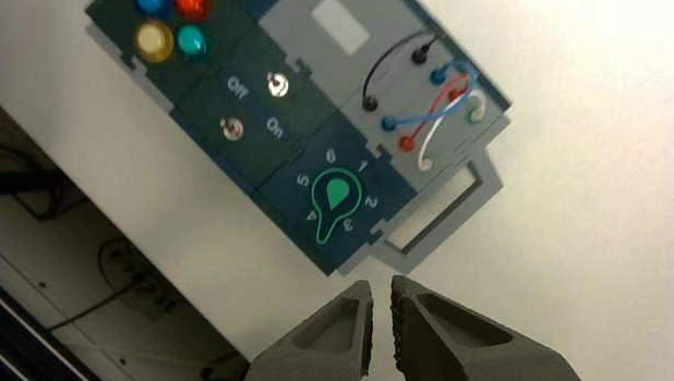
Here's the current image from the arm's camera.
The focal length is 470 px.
Tell me how far it is between the surface at (602, 148) and the box at pixel (301, 102). Answer: ~31.7cm.
How far away does the box at pixel (301, 102) sit from the point where this was shot? Answer: ~40.4cm.
Which is closer to the camera if you compare the surface at (602, 148) and the surface at (64, 184)? Answer: The surface at (602, 148).
